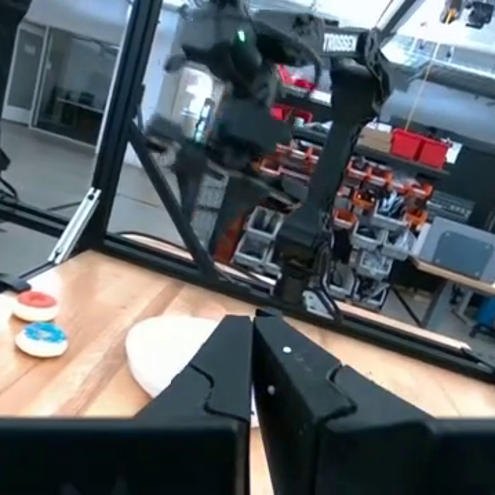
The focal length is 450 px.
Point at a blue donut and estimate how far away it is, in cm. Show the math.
Pixel: (43, 331)
Endpoints: (24, 332), (64, 332)
Size in pixels = 64 - 24 = 40 px
Real size ≈ 3.9 cm
Depth = focal length * real size / size in pixels = 450 * 3.9 / 40 = 43.9 cm
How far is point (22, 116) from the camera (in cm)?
458.8
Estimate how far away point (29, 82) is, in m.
4.534
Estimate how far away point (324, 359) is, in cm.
7.5
